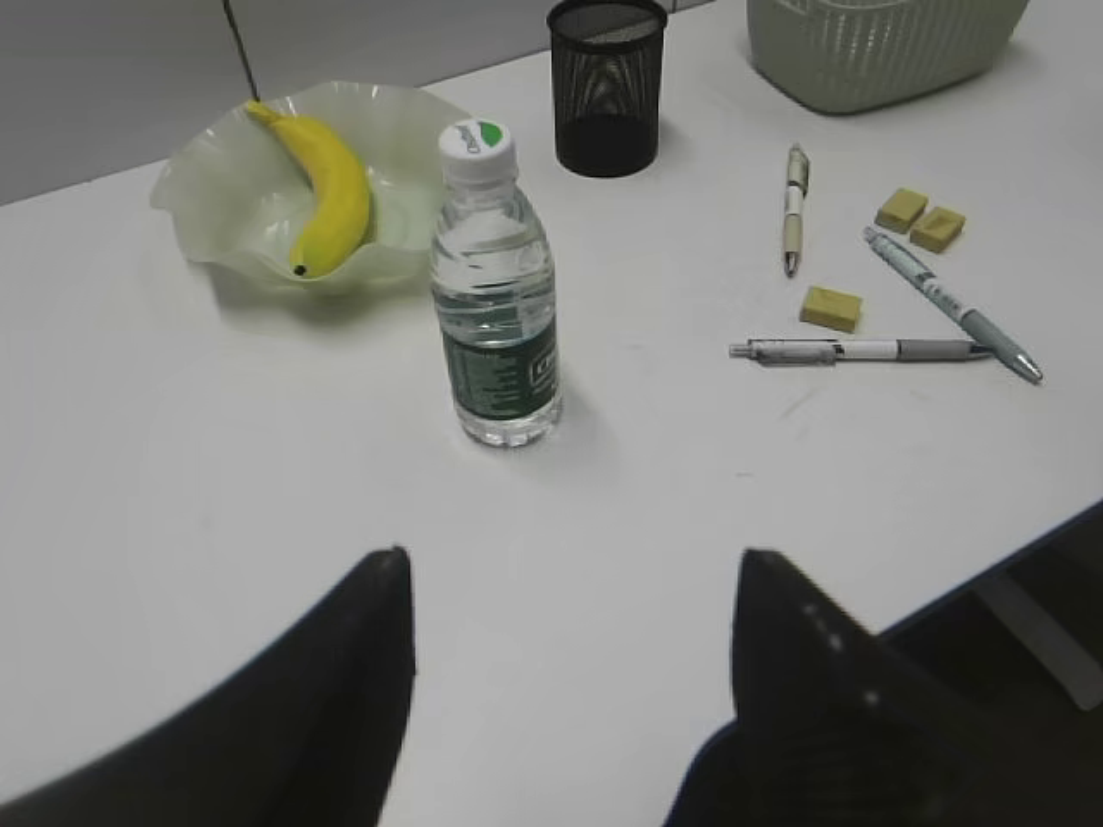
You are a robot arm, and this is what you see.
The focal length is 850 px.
Query: the bottle broader than 3 cm
[a] No [b] Yes
Result: [b] Yes
Query: I need to know which of the bottle and the yellow eraser at x=829, y=309 is farther from the camera.
[a] the bottle [b] the yellow eraser
Result: [b] the yellow eraser
